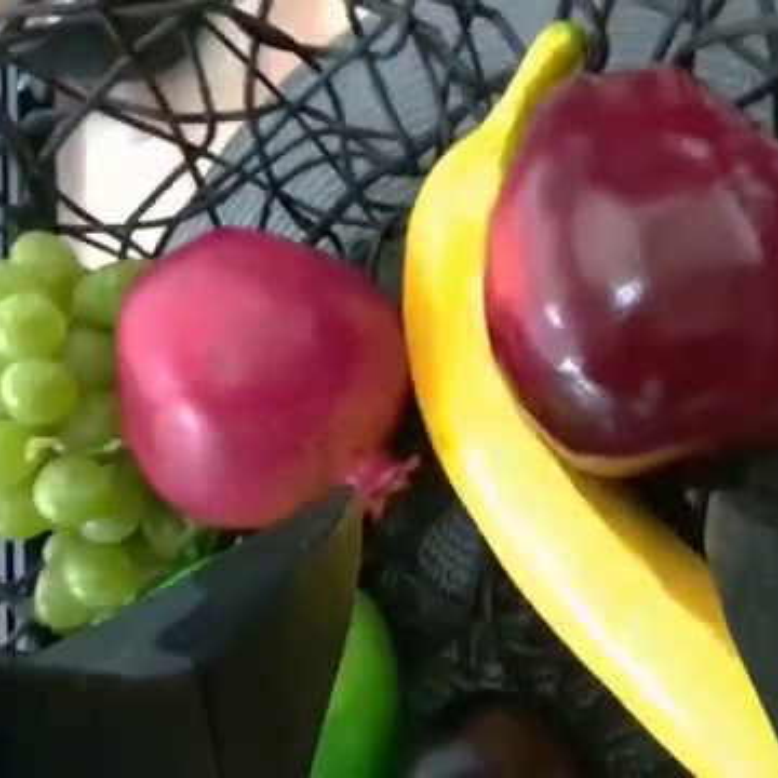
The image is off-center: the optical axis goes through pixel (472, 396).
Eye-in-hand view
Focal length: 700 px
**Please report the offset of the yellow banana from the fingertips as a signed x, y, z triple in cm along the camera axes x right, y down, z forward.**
(1.9, 1.9, 4.2)

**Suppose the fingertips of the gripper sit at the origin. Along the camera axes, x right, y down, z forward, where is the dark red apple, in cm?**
(2.4, -3.7, 1.3)

